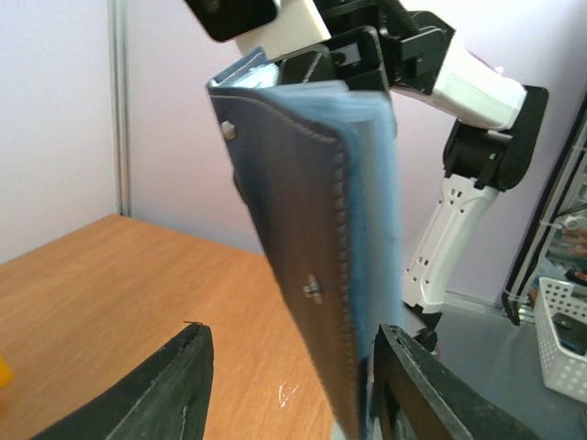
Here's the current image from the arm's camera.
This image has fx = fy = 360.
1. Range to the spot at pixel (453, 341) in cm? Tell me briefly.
Its depth is about 67.8 cm.
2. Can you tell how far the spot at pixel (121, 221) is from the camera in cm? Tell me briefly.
Looks like 95.0 cm.
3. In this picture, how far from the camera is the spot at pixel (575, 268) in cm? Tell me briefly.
Approximately 105.7 cm.
